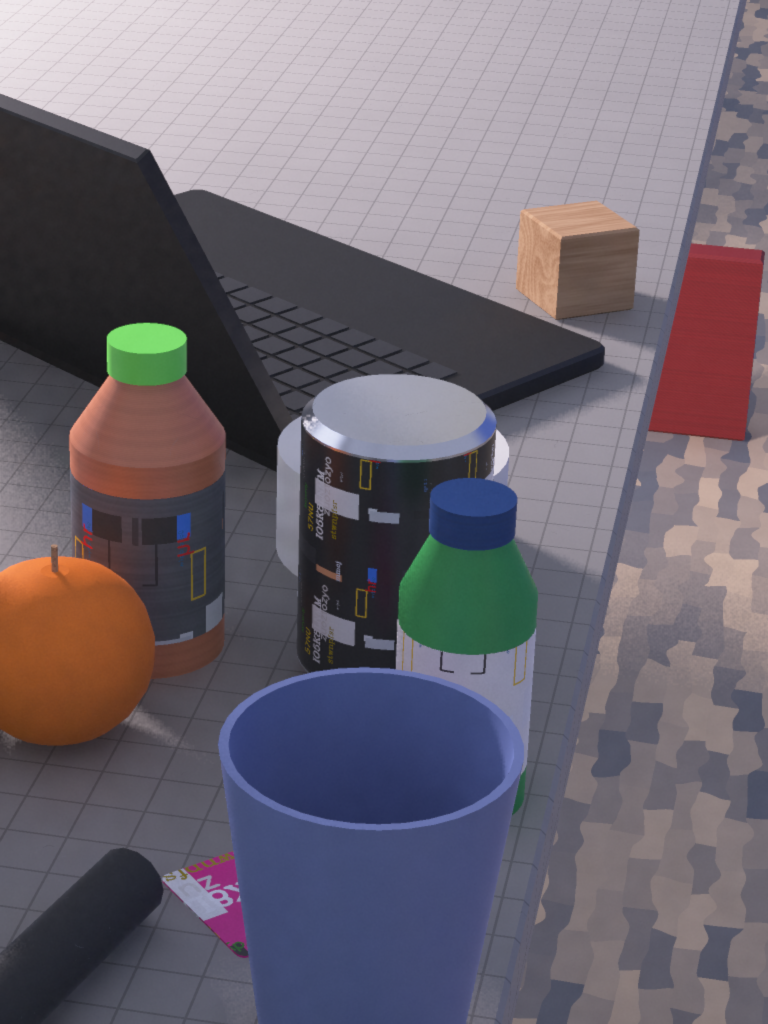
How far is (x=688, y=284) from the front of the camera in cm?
314.9

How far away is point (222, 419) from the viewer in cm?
114.5

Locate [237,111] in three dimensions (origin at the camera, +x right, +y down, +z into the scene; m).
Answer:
(-0.096, -0.262, 1.630)

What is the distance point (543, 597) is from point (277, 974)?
1.106ft

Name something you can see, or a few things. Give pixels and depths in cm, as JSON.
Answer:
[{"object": "cube", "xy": [577, 259], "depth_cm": 131.1}, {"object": "laptop", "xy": [279, 276], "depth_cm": 133.4}]

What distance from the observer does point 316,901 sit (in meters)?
0.713

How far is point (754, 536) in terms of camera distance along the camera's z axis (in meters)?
2.988

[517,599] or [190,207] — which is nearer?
[517,599]

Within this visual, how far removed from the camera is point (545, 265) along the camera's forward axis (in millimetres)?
1322

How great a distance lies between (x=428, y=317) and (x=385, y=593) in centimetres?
37.5

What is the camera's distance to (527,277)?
1.344 m

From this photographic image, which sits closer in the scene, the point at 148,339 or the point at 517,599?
the point at 517,599

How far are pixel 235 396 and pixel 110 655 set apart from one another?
0.239 meters

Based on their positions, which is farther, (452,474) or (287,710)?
(452,474)

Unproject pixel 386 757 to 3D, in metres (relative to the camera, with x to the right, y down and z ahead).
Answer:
(0.001, 0.077, 0.781)

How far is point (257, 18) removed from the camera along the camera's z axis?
72.15 inches

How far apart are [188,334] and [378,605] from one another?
0.680 ft

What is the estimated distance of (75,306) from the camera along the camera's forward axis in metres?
1.164
